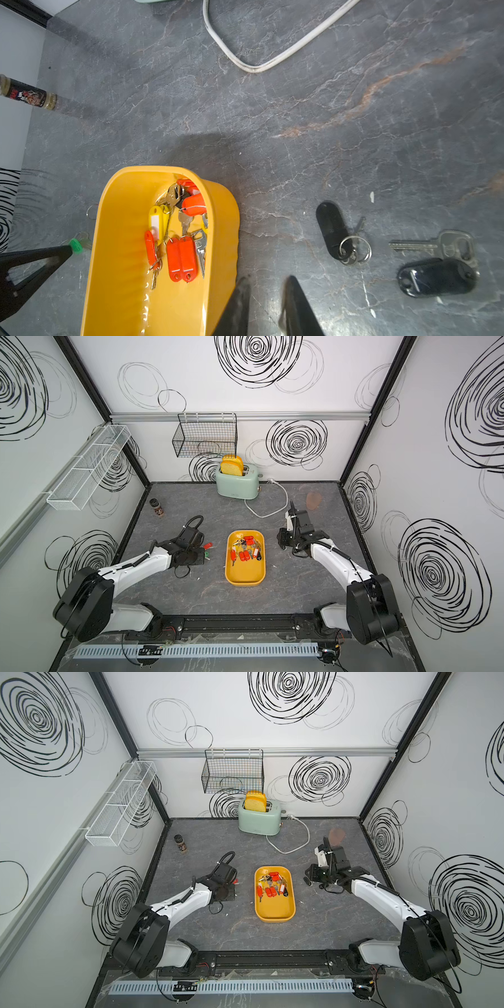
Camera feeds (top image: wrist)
<question>Robot self-check: advance 0.19 m in gripper direction; still short of the mustard-yellow storage box at (120,268)? Return JSON.</question>
<answer>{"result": false}</answer>
<question>Sideways adjustment for the mustard-yellow storage box at (120,268), in m? Return JSON. Use signs: + is right.</question>
<answer>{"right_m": -0.180}</answer>
